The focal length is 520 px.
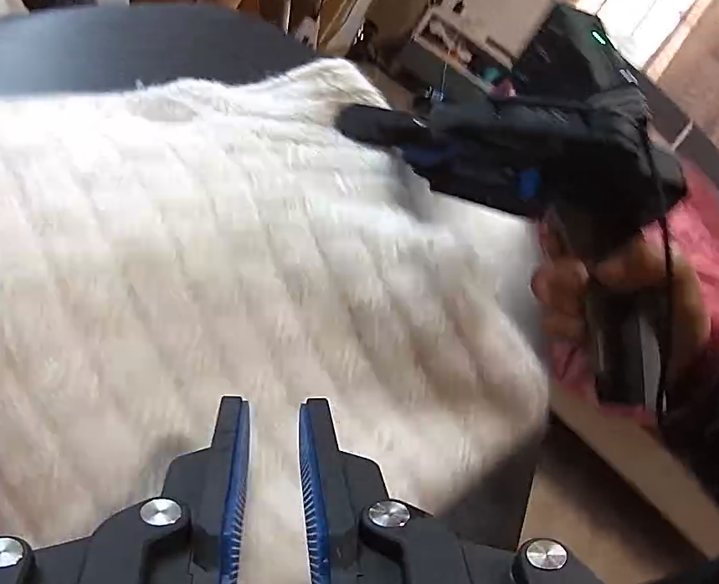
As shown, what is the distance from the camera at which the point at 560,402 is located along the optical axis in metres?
1.099

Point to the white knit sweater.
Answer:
[188,258]

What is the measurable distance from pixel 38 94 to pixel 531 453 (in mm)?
428

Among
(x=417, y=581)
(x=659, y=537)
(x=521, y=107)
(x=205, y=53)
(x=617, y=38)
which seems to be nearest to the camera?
(x=417, y=581)

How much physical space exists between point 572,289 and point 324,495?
20.2cm

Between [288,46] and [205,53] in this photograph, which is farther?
[288,46]

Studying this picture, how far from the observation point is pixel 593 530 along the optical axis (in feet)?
3.731

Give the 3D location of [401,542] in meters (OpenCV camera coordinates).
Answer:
(0.007, 0.037, 0.070)

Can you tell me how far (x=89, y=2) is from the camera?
0.491m

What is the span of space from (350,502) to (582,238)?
200 millimetres

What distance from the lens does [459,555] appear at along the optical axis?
6.8cm

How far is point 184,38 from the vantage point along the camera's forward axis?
18.13 inches

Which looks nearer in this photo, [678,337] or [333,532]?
[333,532]

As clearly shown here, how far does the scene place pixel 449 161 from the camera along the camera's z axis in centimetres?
23.5

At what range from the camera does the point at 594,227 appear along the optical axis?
0.232 metres

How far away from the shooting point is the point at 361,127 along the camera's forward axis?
0.237 metres

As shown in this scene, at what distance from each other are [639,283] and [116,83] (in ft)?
1.253

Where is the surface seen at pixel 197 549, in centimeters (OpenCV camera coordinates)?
(-2.3, 4.0, 6.9)
